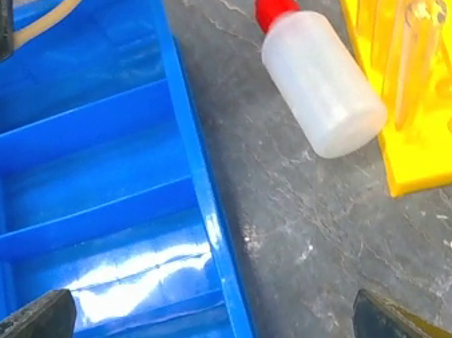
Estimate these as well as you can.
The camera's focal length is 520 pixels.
If the red cap at pixel (273, 3) were moved farther out on its current side of the gripper, which way would it go in the image, left or right?
=> Right
Dragging the yellow test-tube rack at pixel (433, 44) to the right in the image: away from the centre or toward the centre?
=> Away from the centre
If you read the photo like a line of Hebrew text, does the blue divided bin at pixel (71, 183) come after or before the middle?
=> After
Which side of the image, left or right, is nearer to the yellow test-tube rack at pixel (433, 44)?
=> Right
